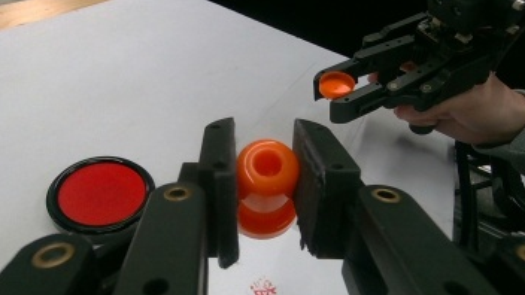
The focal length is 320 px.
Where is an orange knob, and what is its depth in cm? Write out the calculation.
Position in the image: (266, 158)
Edges: (268, 140), (268, 237)
Span in pixels = 237 - 140 = 97 px
Real span: about 3.1 cm
Depth = focal length * real span / span in pixels = 320 * 3.1 / 97 = 10.2 cm
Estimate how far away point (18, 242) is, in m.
0.195
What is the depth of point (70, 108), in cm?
28.7
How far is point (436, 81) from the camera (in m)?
0.233
